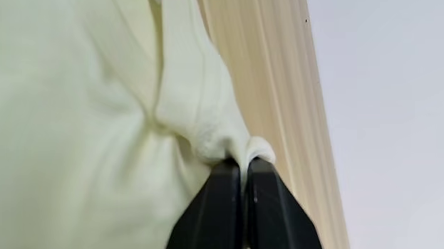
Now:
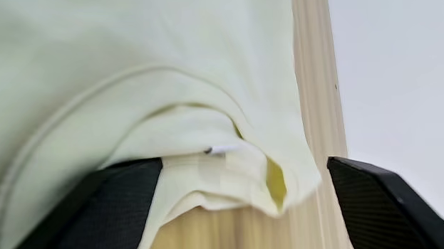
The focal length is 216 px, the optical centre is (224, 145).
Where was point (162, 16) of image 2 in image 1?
out of view
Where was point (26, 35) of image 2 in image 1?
out of view
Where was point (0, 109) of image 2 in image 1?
out of view
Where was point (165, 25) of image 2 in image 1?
out of view
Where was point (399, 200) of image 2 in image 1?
on the gripper
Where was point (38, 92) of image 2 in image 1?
out of view
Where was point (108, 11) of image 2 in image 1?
out of view
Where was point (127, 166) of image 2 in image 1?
on the gripper
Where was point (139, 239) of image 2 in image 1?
on the gripper
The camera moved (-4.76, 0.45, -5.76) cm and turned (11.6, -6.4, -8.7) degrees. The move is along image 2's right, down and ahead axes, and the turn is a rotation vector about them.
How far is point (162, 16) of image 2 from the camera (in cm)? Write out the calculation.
Same point in image 1: out of view, so can't triangulate
Estimated depth ≈ 12.2 cm
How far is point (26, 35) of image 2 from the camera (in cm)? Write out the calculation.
Same point in image 1: out of view, so can't triangulate
Estimated depth ≈ 8.8 cm
